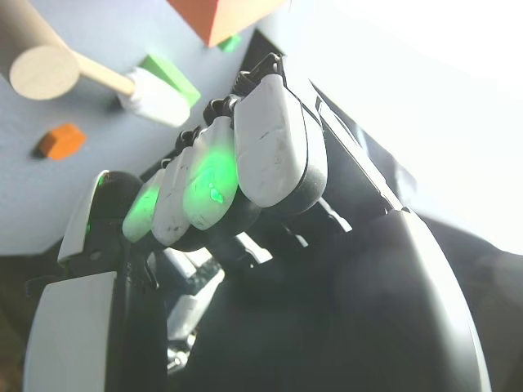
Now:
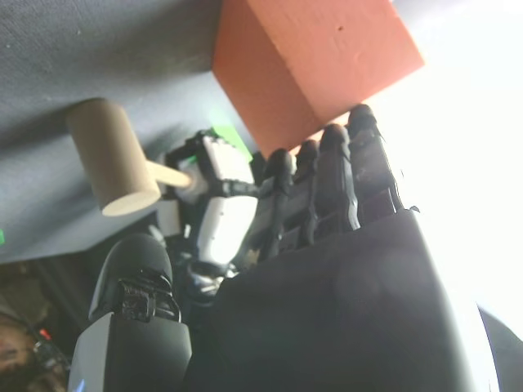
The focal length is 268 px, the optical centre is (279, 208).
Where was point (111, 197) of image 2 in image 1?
[10, 56]
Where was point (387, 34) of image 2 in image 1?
out of view
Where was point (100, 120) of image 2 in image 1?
out of view
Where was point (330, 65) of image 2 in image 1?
out of view
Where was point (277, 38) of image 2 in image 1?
out of view
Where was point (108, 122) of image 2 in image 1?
out of view
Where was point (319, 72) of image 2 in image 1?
out of view
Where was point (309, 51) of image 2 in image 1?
out of view
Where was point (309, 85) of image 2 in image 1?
out of view
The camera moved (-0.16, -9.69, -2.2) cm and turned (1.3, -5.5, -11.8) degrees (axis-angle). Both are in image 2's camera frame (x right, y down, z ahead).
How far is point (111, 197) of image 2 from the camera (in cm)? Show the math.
In image 1: (10, 56)
Lens distortion: too large to triangulate
Depth by eye ~ 17.4 cm
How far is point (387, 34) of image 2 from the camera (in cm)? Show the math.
In image 1: out of view, so can't triangulate
Depth by eye ~ 18.0 cm
